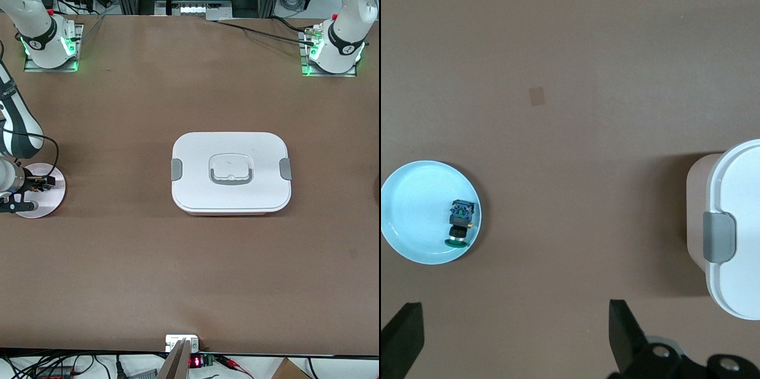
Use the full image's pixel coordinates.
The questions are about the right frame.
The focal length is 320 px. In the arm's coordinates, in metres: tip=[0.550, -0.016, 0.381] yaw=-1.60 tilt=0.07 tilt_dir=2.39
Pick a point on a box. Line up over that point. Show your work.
Box: pixel (754, 224)
Where the gripper would land: (543, 191)
Gap right in the picture ≈ 0.266 m
Gap up in the picture ≈ -0.019 m
Picture right, in the arm's axes = (cos(yaw), sin(yaw)) = (cos(-1.60), sin(-1.60)) = (-0.029, -1.000)
Picture up, in the arm's axes = (-sin(yaw), cos(yaw)) = (1.000, -0.029)
Move = gap right × picture right + gap up × picture up = 0.266 × (-0.029, -1.000) + (-0.019) × (1.000, -0.029) = (-0.027, -0.265) m
New position = tip + move = (0.550, -0.016) + (-0.027, -0.265) = (0.523, -0.281) m
Distance to move = √((-0.027)² + (-0.265)²) = 0.266 m
Lined up to begin with (within 0.02 m)? 0.266 ≥ 0.02, so no
